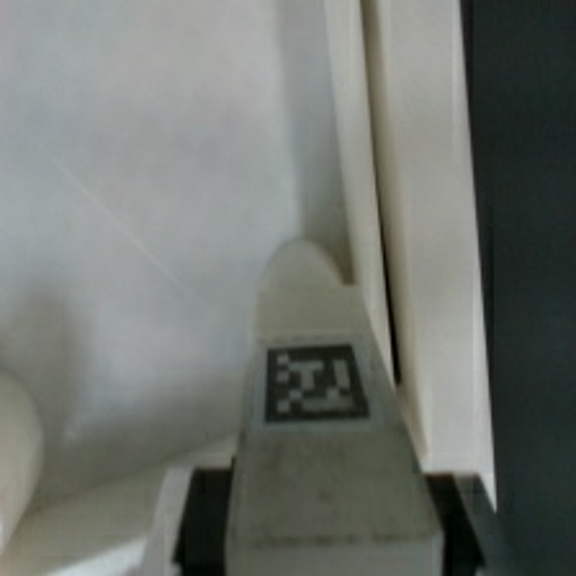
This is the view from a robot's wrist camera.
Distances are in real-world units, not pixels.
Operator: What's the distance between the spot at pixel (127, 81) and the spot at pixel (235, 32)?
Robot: 3.5 cm
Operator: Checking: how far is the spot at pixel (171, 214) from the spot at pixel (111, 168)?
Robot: 2.0 cm
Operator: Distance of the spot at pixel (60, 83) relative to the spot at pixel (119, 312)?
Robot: 4.5 cm
